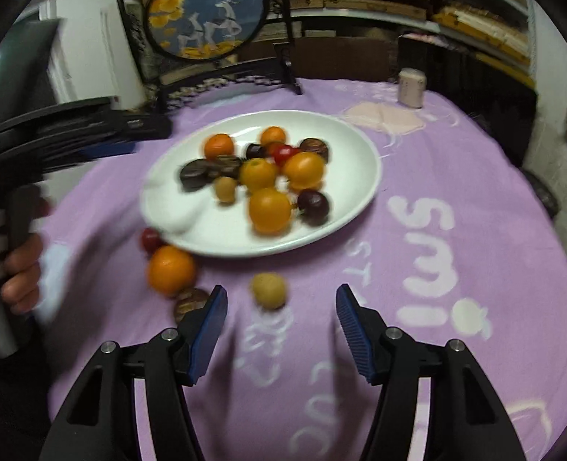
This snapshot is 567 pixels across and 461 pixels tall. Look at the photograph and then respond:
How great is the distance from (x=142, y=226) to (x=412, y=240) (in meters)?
0.277

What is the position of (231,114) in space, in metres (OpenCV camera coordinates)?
(-0.111, -0.247, 0.433)

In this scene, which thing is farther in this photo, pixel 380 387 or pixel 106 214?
pixel 106 214

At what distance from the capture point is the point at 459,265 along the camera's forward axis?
0.495ft

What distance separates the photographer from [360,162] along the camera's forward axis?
0.227 meters

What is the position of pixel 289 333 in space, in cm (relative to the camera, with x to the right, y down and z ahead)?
(0.4, 6.8, 14.1)

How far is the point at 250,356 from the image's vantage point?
0.132 metres

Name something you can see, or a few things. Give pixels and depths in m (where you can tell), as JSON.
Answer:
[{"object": "small tan longan", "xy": [225, 188], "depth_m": 0.207}, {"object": "red tomato", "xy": [149, 239], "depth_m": 0.180}, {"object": "loose tan longan", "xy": [268, 290], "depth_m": 0.143}, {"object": "dark mangosteen", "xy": [189, 303], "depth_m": 0.139}, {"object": "small can", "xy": [411, 81], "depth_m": 0.360}, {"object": "white oval plate", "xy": [353, 196]}]

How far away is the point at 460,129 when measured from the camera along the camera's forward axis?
0.315 m

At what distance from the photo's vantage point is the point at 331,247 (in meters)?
0.184

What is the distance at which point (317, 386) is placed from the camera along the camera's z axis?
11.5 centimetres

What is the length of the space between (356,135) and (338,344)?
0.738 feet

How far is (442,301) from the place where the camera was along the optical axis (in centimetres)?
13.6

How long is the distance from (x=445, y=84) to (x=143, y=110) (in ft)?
10.040

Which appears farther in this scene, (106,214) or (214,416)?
(106,214)

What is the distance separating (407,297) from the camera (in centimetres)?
14.5

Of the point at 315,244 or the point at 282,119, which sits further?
the point at 282,119

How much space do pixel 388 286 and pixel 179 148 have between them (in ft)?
0.952
